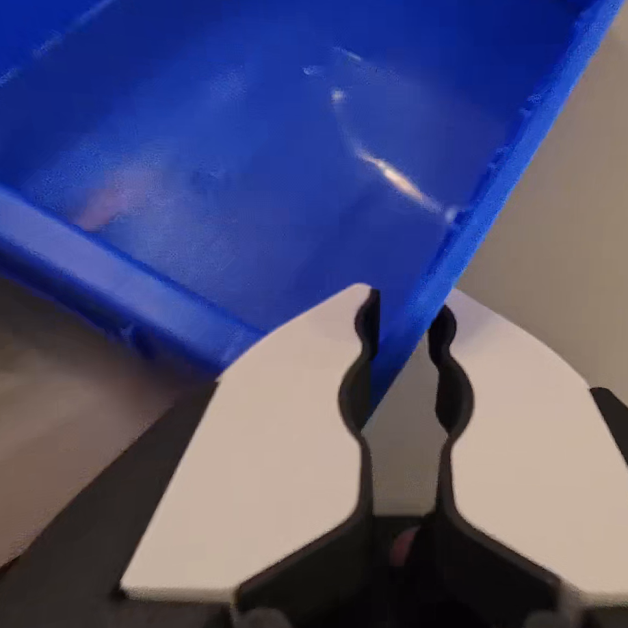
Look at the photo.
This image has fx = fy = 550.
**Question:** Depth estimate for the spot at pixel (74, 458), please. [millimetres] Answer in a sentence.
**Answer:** The z-distance from the camera to the spot at pixel (74, 458) is 186 millimetres.

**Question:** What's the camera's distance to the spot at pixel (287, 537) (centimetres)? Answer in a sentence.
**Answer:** The range from the camera to the spot at pixel (287, 537) is 7.0 centimetres.

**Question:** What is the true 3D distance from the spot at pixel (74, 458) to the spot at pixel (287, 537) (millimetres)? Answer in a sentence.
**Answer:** The vector from the spot at pixel (74, 458) to the spot at pixel (287, 537) has a length of 136 millimetres.

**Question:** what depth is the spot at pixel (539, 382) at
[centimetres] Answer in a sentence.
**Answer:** The distance from the camera to the spot at pixel (539, 382) is 9.0 centimetres.

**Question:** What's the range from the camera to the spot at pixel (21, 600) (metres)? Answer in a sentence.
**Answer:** Relative to the camera, the spot at pixel (21, 600) sits at a depth of 0.068 metres.

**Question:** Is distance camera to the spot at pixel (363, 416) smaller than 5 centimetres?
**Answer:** No.

